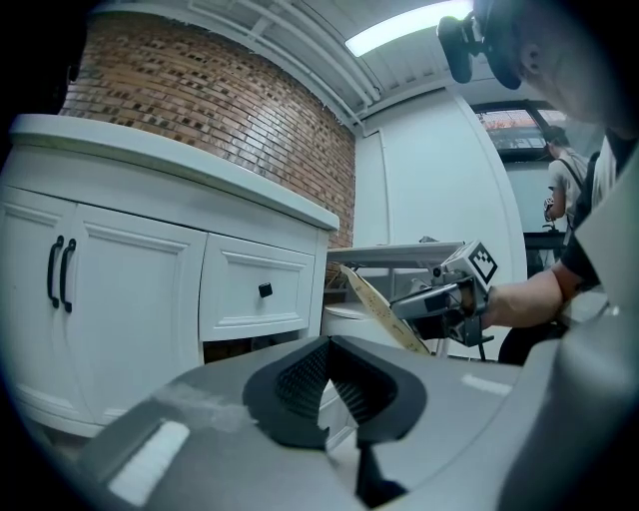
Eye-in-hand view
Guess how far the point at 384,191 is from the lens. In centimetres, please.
The camera is separated from the point at 384,191 by 121.2 cm.
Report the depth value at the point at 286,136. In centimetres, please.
The point at 286,136 has a depth from the camera of 87.9 cm.
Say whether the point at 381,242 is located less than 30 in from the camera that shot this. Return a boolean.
False
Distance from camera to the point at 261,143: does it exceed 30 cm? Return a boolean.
True
